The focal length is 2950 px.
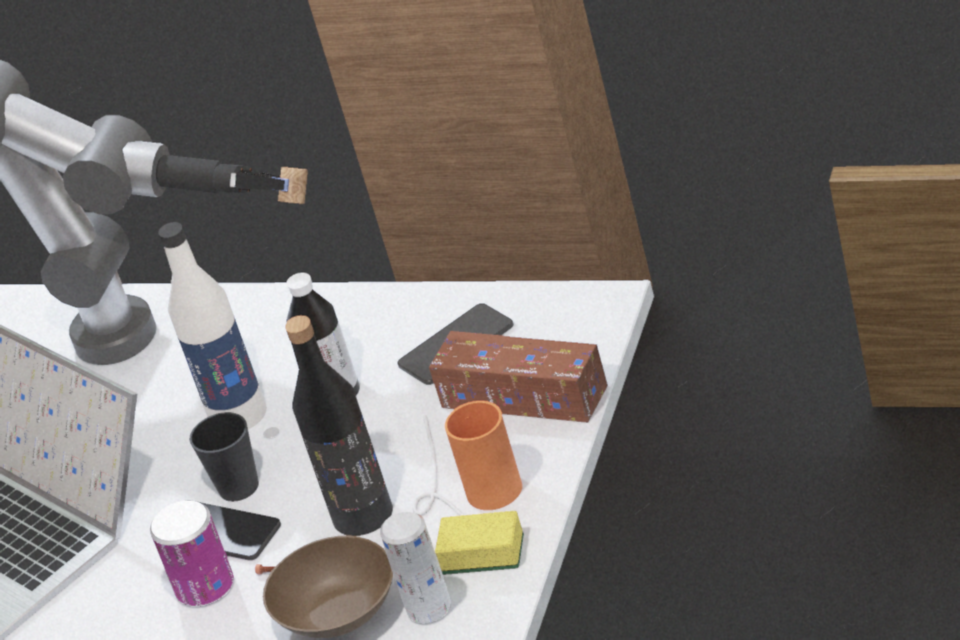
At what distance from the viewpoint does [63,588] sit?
3574 mm

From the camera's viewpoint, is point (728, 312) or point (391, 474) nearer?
point (391, 474)

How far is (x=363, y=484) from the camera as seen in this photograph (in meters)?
3.486

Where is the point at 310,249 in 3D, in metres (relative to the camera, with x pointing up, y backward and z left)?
(0.133, -5.567, 0.320)

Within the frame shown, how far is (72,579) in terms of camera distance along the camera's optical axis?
3580 mm

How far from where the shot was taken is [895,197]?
4557 millimetres

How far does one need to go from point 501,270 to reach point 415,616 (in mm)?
1696

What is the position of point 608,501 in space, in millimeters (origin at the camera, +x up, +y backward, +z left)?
(-297, -4827, -211)

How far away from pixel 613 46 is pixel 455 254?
100.2cm

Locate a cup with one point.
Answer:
(226, 454)

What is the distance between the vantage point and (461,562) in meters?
3.424

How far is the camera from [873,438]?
15.745 ft

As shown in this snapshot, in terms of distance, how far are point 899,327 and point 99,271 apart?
1.480m

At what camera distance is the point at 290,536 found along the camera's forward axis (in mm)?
3557

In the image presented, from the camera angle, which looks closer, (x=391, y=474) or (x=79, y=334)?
(x=391, y=474)

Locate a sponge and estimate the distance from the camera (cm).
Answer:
(479, 542), 341.3 cm

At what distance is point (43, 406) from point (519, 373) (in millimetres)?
603

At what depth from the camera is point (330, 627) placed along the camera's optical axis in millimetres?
3346

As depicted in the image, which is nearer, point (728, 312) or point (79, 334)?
point (79, 334)
